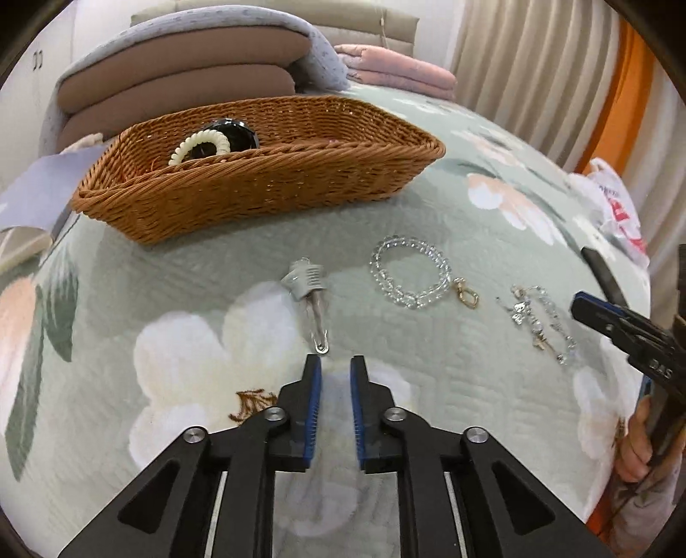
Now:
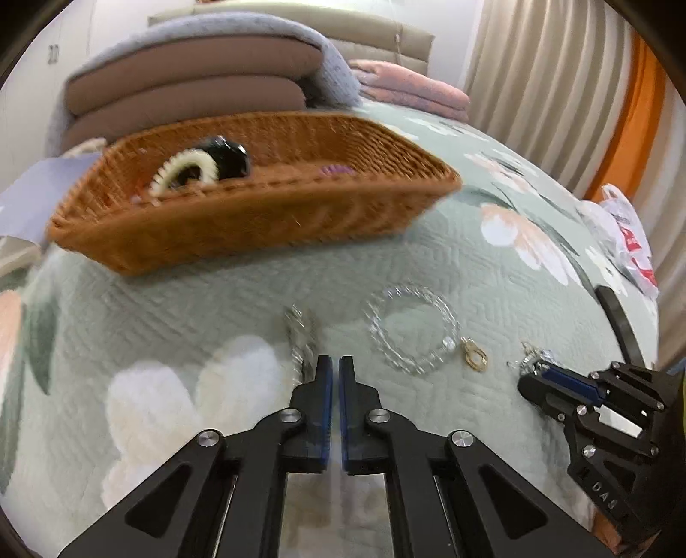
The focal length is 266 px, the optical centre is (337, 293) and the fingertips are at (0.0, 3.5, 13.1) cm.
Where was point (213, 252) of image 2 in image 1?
[228, 217]
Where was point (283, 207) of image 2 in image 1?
[293, 171]
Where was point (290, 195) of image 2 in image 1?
[299, 160]
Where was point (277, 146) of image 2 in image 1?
[276, 127]
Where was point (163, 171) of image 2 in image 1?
[177, 149]
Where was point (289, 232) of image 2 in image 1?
[297, 197]
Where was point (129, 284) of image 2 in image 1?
[148, 252]
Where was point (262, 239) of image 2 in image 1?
[273, 204]
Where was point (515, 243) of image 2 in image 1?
[501, 207]
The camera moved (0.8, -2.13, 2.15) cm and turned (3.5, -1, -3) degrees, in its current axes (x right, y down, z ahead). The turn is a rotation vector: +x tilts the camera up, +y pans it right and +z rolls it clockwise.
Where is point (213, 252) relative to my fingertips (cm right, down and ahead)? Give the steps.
Match in image 1: (228, 217)
Lens distortion: small
Without the rotation = (228, 217) rotated by (-3.5, 1, 3) degrees = (239, 229)
Disparity in x = 239 - 213 = 26 px
Pixels from centre = 239 - 337 = -98 px
Depth = (focal length * move right - pixels from centre * move ahead) / disparity = (266 * 0.8 - (-98) * 2.15) / 26 = (212.8 - (-210.7)) / 26 = 423.5 / 26 = 16.3 cm
Right of the camera: about -8.3 cm
Down from the camera: about -2.8 cm
Offset = (right, down, depth) - fingertips = (-8.3, -2.8, 16.3) - (0.0, 3.5, 13.1) = (-8.3, -6.3, 3.2) cm
Would the fingertips close on that exact spot? no
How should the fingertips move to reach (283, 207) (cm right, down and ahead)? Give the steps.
Match in image 1: (293, 171)
Lens distortion: small
Without the rotation = (293, 171) rotated by (-3.5, 1, 3) degrees = (305, 188)
Disparity in x = 305 - 283 = 22 px
Pixels from centre = 305 - 337 = -32 px
Depth = (focal length * move right - pixels from centre * move ahead) / disparity = (266 * 0.8 - (-32) * 2.15) / 22 = (212.8 - (-68.8)) / 22 = 281.6 / 22 = 12.8 cm
Right of the camera: about -2.8 cm
Down from the camera: about -4.4 cm
Offset = (right, down, depth) - fingertips = (-2.8, -4.4, 12.8) - (0.0, 3.5, 13.1) = (-2.8, -7.9, -0.3) cm
Would the fingertips close on that exact spot? no
